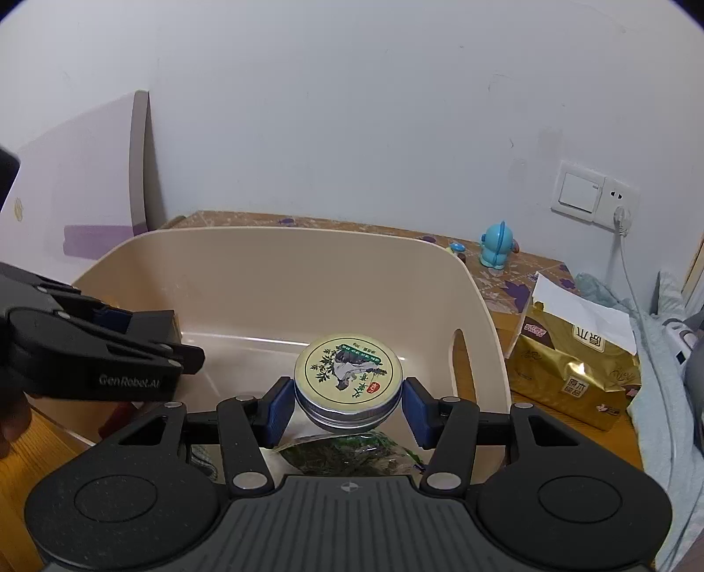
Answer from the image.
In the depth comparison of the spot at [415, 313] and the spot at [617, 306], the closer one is the spot at [415, 313].
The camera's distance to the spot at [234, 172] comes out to 21.9 inches.
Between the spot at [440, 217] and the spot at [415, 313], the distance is 12.2 inches.
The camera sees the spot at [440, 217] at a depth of 20.5 inches.
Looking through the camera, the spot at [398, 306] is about 10.8 inches away.
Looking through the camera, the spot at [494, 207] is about 19.0 inches away.
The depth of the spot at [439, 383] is 9.4 inches.
